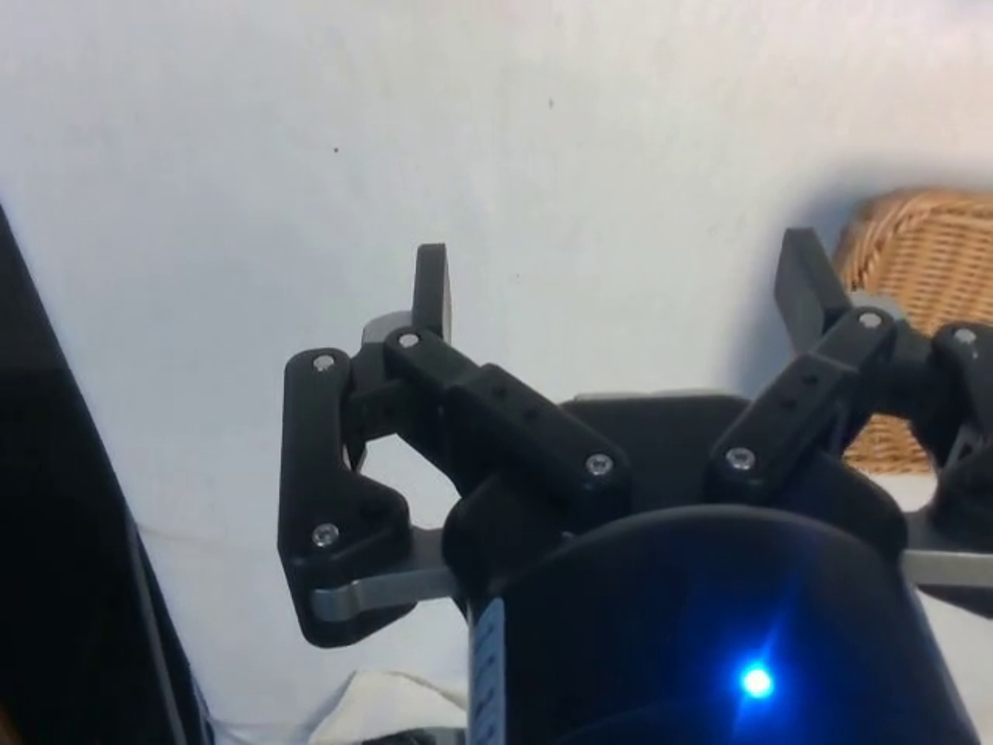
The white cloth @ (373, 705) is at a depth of 0.848 m.
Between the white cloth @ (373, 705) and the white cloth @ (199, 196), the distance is 0.516 m.
